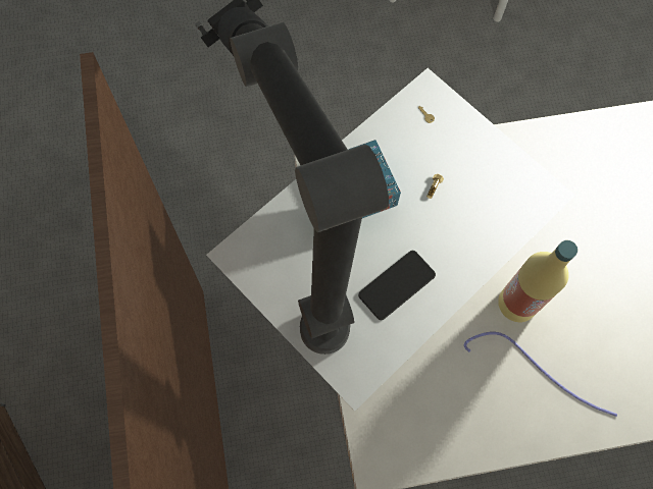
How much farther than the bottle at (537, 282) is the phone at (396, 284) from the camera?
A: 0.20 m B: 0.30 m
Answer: A
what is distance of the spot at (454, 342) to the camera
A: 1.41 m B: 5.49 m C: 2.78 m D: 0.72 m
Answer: A
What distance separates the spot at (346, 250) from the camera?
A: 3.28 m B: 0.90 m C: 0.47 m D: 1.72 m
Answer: B
